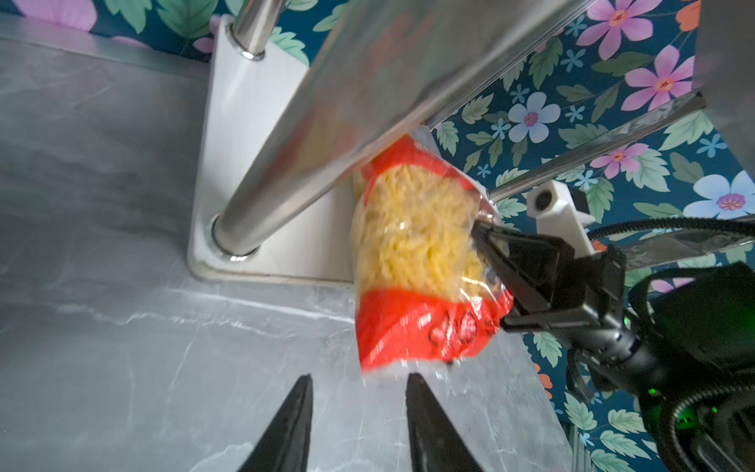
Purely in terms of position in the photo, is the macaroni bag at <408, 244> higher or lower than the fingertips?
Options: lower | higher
higher
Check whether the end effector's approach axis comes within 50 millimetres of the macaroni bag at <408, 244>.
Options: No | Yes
Yes
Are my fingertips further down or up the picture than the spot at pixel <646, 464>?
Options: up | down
up
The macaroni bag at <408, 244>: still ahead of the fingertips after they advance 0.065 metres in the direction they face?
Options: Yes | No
Yes
